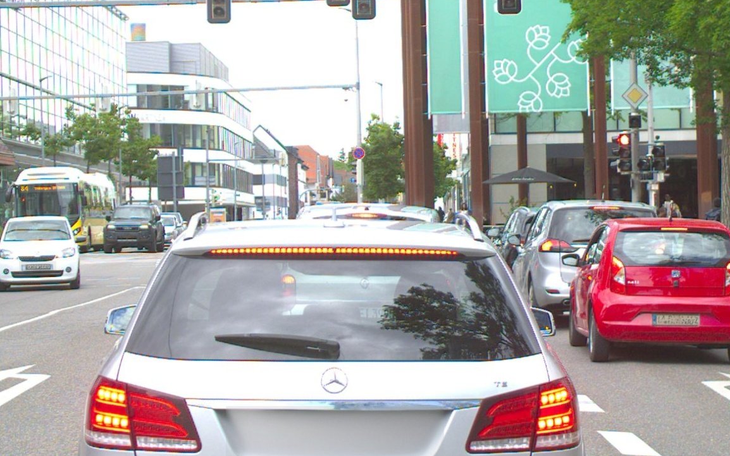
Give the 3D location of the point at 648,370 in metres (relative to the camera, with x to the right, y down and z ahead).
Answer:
(2.70, 1.35, 20.61)

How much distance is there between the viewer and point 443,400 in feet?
23.1

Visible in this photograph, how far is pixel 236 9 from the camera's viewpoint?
4567 centimetres

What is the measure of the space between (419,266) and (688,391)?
11.3m

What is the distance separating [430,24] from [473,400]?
69153mm

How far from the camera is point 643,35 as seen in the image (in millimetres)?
36671

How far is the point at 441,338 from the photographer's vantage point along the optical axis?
712 cm

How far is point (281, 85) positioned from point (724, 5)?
145 feet

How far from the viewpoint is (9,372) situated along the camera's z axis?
64.9 feet

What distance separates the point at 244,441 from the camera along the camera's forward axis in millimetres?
7021

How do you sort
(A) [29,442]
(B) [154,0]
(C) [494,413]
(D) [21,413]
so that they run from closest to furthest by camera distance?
1. (C) [494,413]
2. (A) [29,442]
3. (D) [21,413]
4. (B) [154,0]

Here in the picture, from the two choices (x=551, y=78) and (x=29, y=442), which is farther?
(x=551, y=78)

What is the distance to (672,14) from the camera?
36225 millimetres

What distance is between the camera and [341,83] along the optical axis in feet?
250

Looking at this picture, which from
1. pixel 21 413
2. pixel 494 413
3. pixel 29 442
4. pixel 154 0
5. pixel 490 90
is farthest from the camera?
pixel 490 90

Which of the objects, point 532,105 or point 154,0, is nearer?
point 154,0

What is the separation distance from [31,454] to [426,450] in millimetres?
7017

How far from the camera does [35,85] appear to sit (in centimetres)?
7668

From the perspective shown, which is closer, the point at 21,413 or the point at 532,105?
the point at 21,413

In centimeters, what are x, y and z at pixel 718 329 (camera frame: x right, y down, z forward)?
(349, 100, 2135)

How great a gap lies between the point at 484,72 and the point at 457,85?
1.05 meters

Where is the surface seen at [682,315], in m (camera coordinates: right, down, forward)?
(3.14, 0.86, 21.43)

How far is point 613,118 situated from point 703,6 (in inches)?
1709
